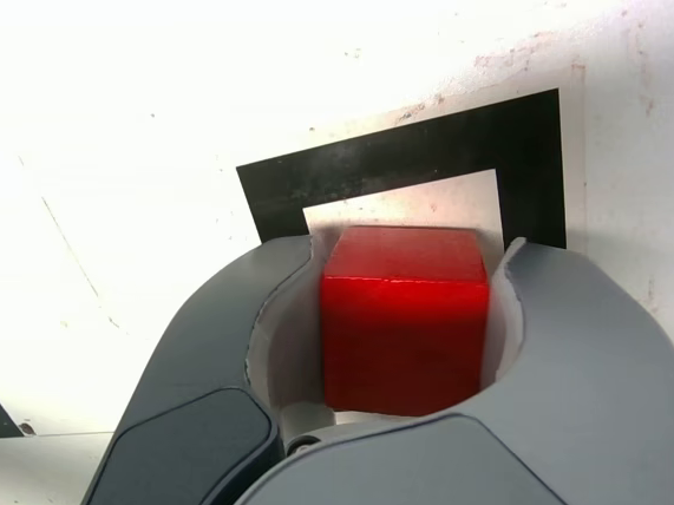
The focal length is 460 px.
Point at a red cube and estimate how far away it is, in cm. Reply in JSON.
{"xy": [404, 292], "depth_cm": 11.0}
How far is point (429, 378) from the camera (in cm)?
11.6
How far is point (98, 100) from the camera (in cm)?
15.0
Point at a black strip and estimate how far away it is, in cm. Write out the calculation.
Pixel: (511, 136)
Edge pixels: (243, 186), (562, 168)
Size in pixels = √((562 − 243)² + (186 − 168)²) = 320 px
Real size ≈ 9.8 cm
Depth = focal length × real size / size in pixels = 460 × 9.8 / 320 = 14.1 cm
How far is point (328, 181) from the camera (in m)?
0.15
